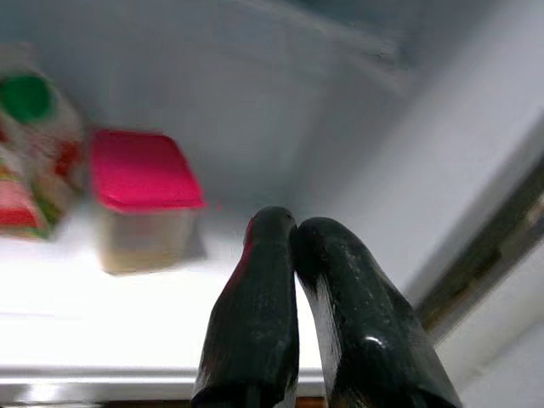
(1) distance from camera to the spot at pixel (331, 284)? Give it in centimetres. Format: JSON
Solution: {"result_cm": 6.8}
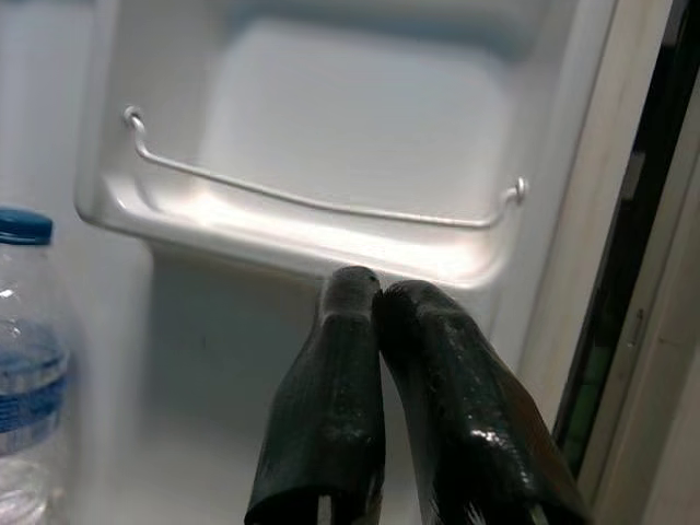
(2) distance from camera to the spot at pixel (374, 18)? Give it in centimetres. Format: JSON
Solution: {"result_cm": 22.5}
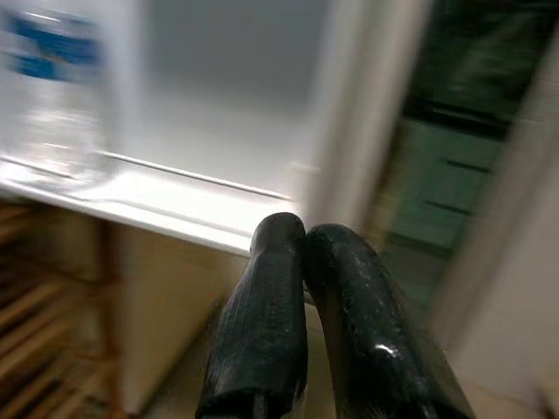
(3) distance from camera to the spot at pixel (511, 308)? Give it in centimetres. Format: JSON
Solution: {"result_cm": 91.7}
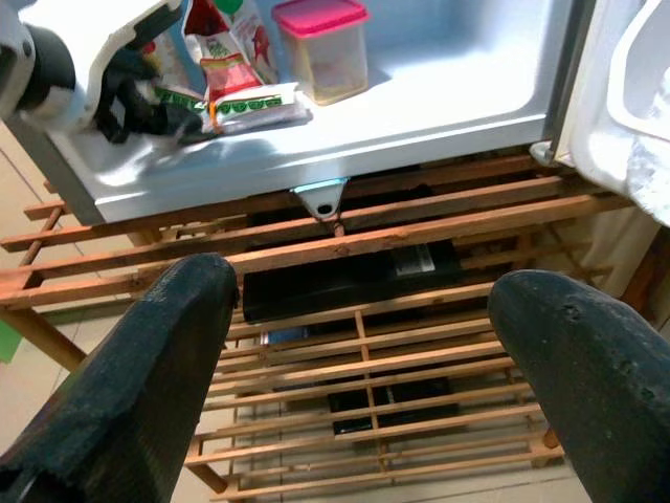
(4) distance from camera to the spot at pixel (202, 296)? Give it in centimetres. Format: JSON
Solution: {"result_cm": 8.0}
